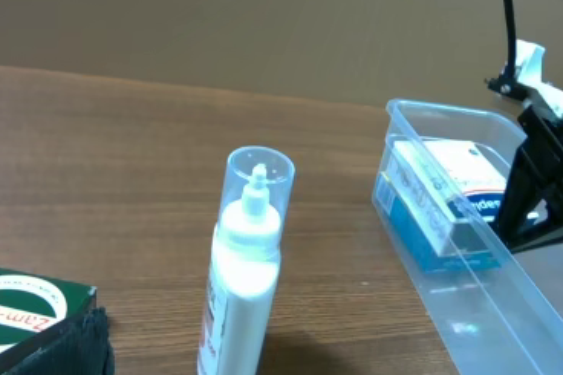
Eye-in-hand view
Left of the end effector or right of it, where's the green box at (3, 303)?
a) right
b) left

b)

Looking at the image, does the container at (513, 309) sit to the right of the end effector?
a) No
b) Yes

b)

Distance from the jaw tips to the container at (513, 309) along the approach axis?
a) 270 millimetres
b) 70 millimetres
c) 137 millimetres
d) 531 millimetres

c)

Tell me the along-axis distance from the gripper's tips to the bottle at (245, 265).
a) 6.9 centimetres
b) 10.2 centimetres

b)

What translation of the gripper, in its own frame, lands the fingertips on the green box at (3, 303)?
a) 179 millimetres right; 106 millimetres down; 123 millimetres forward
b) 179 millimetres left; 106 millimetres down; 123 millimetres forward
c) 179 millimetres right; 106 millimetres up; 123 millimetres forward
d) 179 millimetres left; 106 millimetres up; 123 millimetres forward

b)

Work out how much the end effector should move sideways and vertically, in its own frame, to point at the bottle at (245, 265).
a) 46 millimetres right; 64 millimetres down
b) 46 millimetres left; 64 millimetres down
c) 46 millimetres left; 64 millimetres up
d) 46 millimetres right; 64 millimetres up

b)

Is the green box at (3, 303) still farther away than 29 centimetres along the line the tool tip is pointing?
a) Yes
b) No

b)

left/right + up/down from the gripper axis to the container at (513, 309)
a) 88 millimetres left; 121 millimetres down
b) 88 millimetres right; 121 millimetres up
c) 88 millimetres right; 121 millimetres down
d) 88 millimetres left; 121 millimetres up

c)

